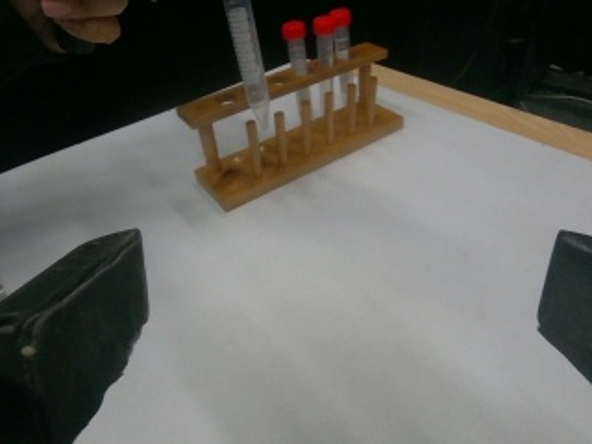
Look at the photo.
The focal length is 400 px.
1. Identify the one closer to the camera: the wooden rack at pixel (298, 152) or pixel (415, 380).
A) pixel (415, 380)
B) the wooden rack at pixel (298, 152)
A) pixel (415, 380)
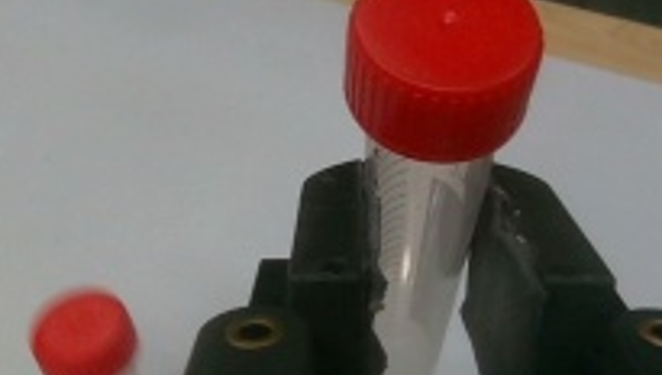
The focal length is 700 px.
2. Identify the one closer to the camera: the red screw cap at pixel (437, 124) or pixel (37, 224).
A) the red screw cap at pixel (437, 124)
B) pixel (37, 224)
A) the red screw cap at pixel (437, 124)
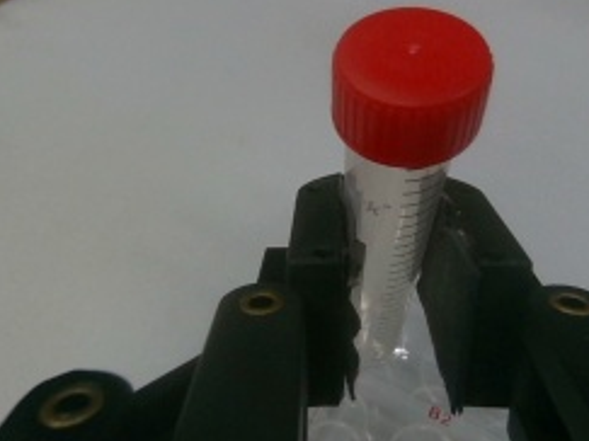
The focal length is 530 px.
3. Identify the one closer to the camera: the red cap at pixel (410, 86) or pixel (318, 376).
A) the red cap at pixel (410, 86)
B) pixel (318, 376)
A) the red cap at pixel (410, 86)
